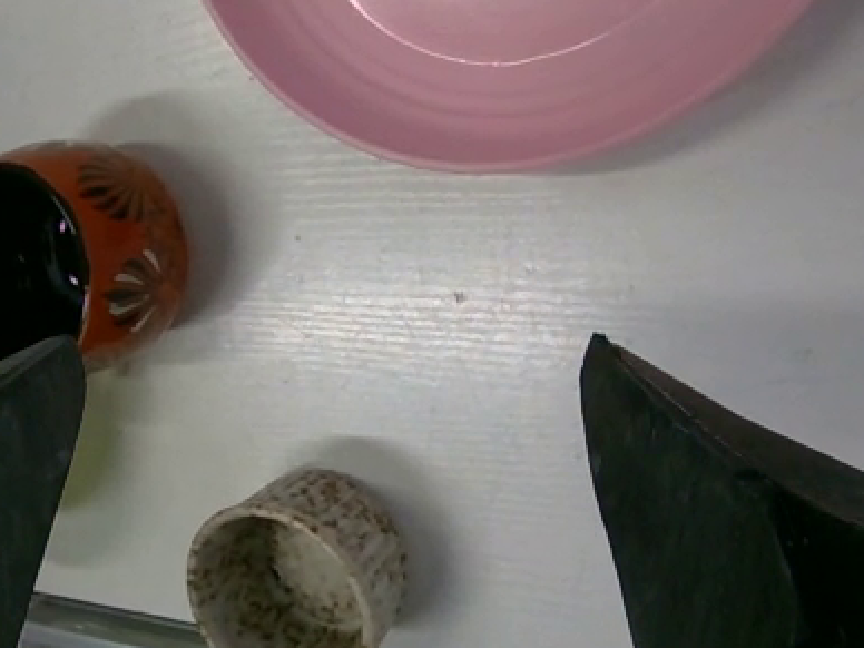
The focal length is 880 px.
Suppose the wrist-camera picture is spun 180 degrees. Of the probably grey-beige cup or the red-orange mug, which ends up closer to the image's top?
the probably grey-beige cup

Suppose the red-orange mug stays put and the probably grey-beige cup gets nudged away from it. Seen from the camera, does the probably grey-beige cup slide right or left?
right

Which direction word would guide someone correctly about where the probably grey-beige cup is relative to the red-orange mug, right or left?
right

